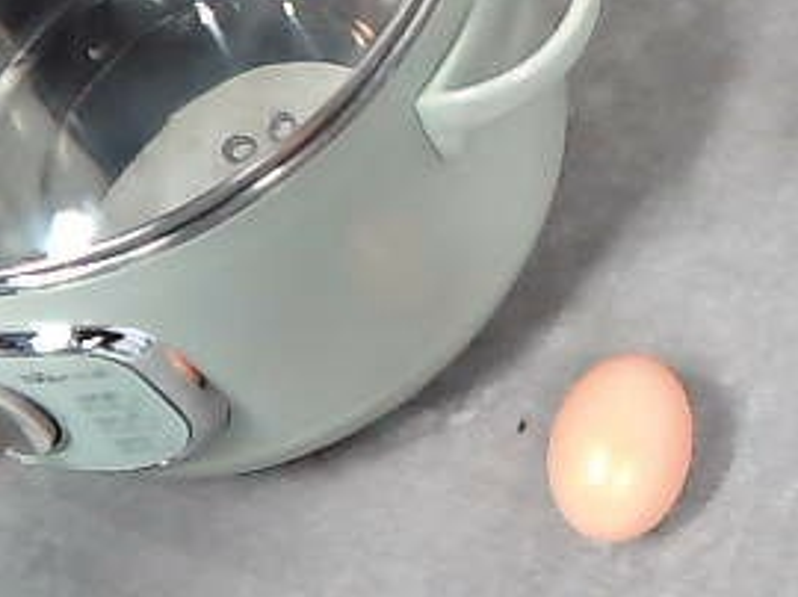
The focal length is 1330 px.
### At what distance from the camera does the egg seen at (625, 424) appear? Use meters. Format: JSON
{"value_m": 0.388}

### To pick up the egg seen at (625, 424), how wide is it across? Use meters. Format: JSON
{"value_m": 0.042}

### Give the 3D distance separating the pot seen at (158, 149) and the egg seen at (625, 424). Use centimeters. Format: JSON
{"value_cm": 23.6}

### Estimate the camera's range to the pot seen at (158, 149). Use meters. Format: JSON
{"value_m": 0.514}

